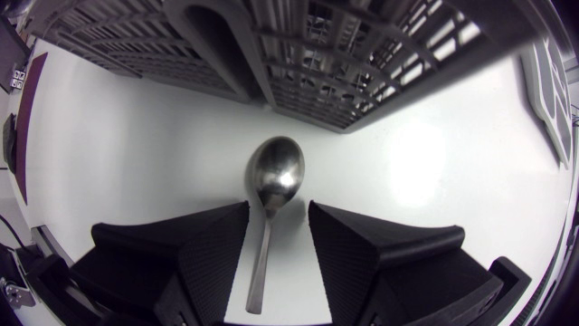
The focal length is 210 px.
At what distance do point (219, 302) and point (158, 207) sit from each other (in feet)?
0.29

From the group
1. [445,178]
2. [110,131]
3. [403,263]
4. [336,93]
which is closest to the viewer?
[403,263]

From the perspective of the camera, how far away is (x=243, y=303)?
4.68 inches

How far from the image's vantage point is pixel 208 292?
0.193 ft

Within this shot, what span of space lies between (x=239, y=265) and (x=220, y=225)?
67 millimetres

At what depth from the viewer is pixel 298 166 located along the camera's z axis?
0.371ft

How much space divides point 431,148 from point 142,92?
219 mm

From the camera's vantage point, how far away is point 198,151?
0.12 m

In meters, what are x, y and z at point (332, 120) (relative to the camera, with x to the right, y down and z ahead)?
(0.026, -0.016, 0.100)

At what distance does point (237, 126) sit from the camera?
0.12 meters

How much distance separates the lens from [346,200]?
11.7cm

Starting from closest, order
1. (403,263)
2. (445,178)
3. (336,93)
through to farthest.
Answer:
(403,263), (336,93), (445,178)

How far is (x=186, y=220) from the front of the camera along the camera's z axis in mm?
67

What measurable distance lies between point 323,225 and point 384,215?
55mm

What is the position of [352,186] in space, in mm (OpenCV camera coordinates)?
(43, 20, 117)

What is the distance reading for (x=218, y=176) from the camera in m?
0.12

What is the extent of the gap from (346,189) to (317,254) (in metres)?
0.04

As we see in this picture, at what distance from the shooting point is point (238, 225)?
9.8 centimetres

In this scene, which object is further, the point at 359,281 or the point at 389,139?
the point at 389,139

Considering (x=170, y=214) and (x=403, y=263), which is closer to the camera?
(x=403, y=263)

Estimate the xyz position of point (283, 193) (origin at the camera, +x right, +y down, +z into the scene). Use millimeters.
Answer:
(1, 22, 111)

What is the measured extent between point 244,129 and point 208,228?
0.07 meters

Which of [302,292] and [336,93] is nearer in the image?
[336,93]
